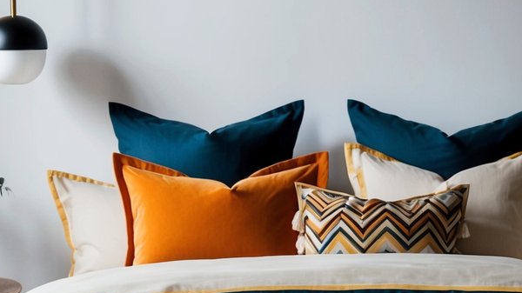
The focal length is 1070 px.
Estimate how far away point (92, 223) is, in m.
3.29
